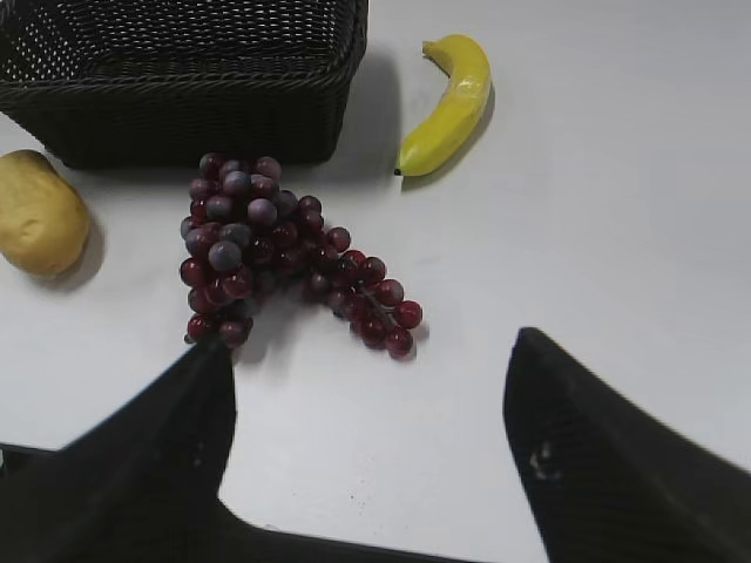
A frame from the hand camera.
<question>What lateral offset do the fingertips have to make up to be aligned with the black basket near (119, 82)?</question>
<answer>16.4 centimetres to the left.</answer>
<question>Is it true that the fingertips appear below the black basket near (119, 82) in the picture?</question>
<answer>Yes.</answer>
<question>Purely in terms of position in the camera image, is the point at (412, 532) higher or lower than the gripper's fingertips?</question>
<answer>Lower.</answer>
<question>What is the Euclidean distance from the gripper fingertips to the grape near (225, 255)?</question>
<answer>23.0 centimetres.</answer>
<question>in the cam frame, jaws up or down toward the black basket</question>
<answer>Up.</answer>
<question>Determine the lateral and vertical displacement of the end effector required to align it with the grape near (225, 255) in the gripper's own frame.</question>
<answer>8.1 centimetres to the left, 6.2 centimetres down.</answer>
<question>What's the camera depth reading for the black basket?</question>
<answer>39.0 centimetres.</answer>
